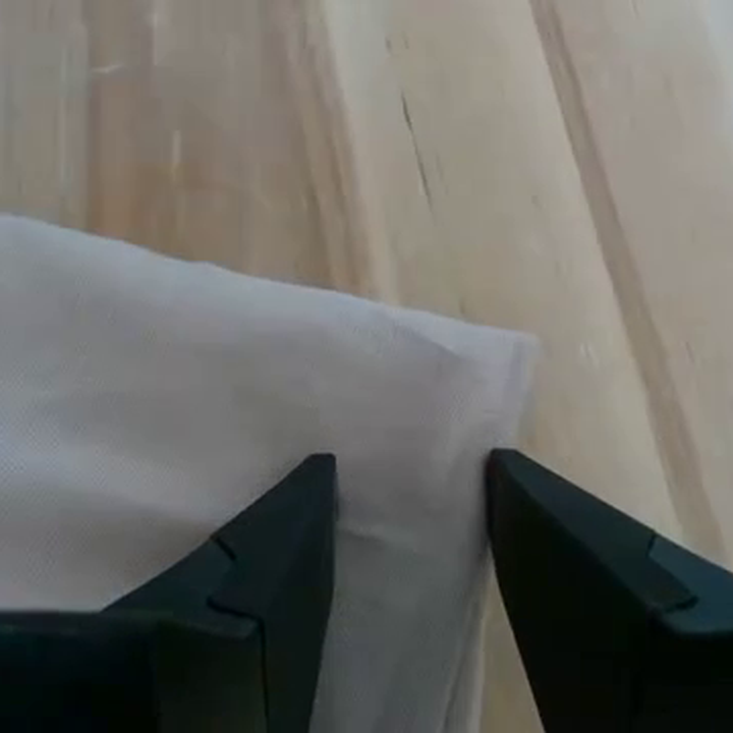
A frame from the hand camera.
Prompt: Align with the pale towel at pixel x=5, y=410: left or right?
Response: Left

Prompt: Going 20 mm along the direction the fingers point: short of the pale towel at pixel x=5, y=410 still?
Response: No

